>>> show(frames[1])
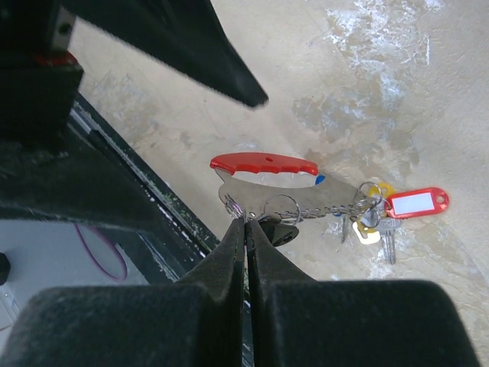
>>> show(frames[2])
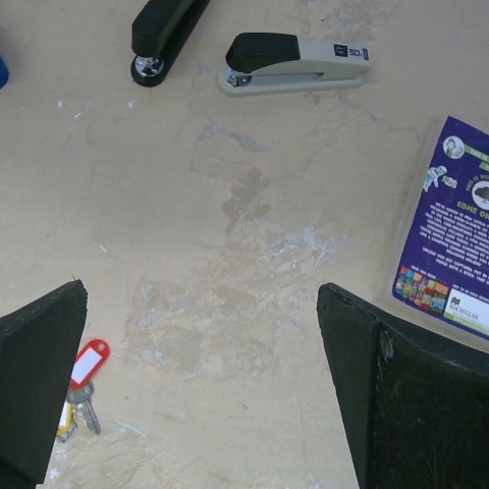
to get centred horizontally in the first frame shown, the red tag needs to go left.
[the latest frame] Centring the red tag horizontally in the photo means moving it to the right.
